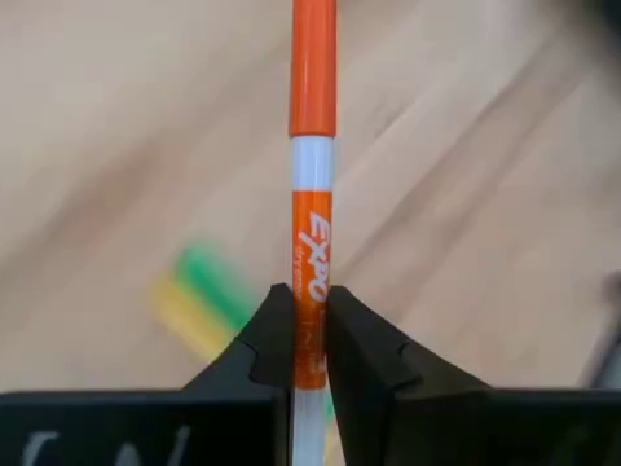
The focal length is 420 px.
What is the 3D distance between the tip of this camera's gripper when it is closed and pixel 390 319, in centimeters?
16.9

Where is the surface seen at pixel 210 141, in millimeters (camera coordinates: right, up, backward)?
(-58, 53, -239)

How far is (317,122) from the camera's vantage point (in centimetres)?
9.7

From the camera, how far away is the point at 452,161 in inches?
12.13

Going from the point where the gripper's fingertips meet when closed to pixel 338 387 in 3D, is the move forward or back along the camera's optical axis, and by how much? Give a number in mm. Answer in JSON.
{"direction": "back", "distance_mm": 23}

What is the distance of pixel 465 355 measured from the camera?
286mm

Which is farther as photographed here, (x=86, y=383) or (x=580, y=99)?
(x=580, y=99)

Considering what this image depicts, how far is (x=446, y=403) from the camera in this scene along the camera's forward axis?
0.150 feet

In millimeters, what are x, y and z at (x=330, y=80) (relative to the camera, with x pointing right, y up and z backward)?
(4, 35, -99)

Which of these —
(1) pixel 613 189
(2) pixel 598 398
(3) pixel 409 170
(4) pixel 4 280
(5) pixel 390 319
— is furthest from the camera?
(1) pixel 613 189

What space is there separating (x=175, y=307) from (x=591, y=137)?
36.5 centimetres

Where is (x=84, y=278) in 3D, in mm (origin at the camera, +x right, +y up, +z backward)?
(-114, -23, -202)

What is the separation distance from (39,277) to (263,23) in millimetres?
199

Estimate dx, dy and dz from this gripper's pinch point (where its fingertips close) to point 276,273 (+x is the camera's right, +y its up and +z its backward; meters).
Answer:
(-0.021, -0.004, -0.133)

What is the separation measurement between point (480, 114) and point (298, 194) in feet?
0.902

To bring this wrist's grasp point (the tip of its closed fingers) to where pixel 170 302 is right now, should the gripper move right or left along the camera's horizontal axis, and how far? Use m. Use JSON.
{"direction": "left", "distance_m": 0.075}

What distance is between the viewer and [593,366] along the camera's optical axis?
0.331 m

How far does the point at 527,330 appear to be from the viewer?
1.021ft

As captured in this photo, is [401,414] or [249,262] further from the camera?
[249,262]

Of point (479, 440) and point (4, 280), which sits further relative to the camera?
point (4, 280)

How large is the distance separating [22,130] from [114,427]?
0.222 m

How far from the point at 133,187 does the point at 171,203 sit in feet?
0.071

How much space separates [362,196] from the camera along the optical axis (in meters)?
0.274

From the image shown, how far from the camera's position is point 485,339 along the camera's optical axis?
29.5cm

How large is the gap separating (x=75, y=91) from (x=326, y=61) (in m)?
0.177

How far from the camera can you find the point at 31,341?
0.188 metres

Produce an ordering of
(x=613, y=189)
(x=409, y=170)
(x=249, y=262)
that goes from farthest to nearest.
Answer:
1. (x=613, y=189)
2. (x=409, y=170)
3. (x=249, y=262)
